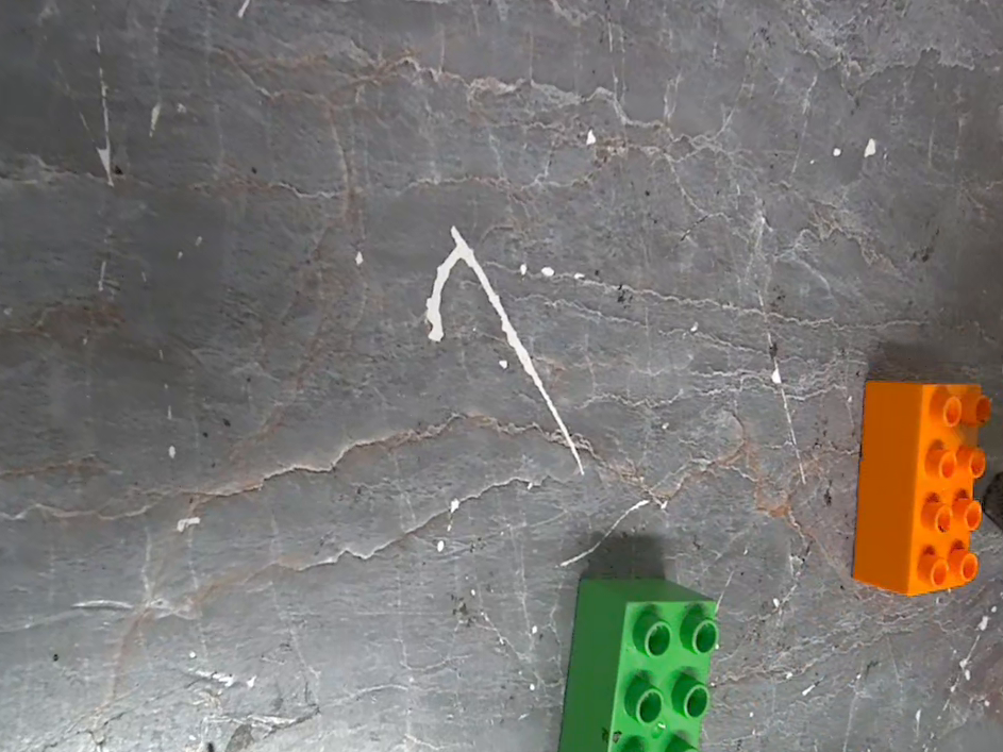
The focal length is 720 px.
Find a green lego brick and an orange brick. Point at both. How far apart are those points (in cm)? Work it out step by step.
Green lego brick: at (647, 636), depth ~ 17.5 cm
Orange brick: at (923, 460), depth ~ 22.4 cm
Difference across the image ~ 10.9 cm
Depth difference = 22.4 - 17.5 = 4.9 cm
Straight-line distance = sqrt(difference across the image**2 + depth difference**2) = sqrt(10.9**2 + 4.9**2) = 12.0 cm
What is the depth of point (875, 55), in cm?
22.5
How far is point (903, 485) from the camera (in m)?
0.227
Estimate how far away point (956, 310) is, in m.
0.255
